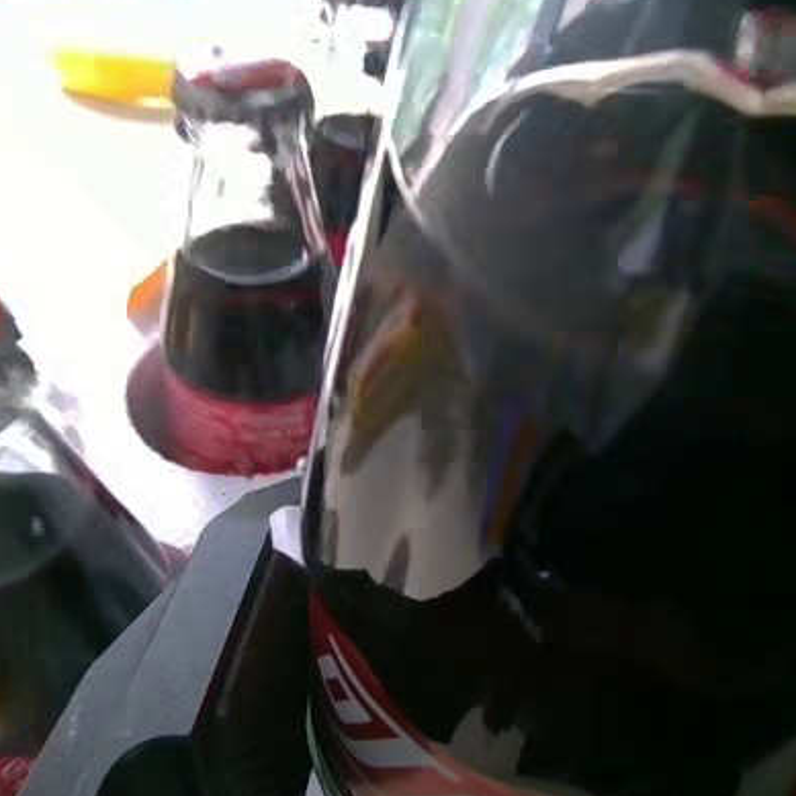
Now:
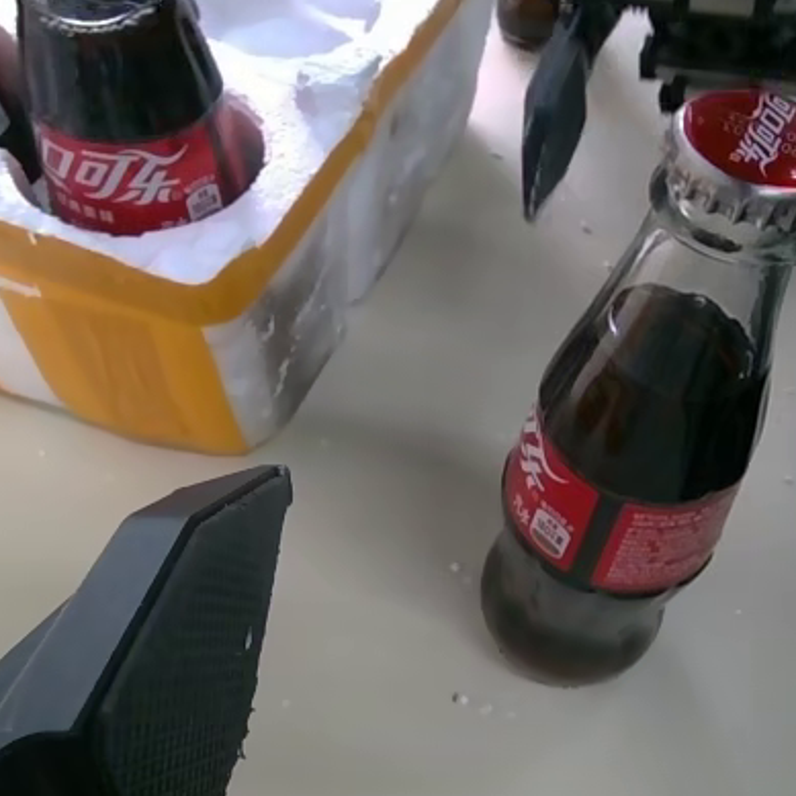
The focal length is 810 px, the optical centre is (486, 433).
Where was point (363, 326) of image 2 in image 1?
out of view
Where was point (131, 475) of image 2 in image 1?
out of view
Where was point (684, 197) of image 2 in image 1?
moved
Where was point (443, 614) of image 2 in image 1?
out of view
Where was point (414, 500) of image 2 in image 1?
out of view
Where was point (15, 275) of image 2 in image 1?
out of view
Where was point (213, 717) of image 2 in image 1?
on the gripper
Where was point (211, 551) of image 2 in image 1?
on the gripper
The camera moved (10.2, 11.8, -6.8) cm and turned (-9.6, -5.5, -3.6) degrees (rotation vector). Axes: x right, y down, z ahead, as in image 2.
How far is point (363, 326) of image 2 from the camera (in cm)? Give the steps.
In image 1: out of view, so can't triangulate
Estimated depth ≈ 30.7 cm
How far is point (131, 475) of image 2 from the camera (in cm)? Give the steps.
In image 1: out of view, so can't triangulate
Estimated depth ≈ 26.4 cm
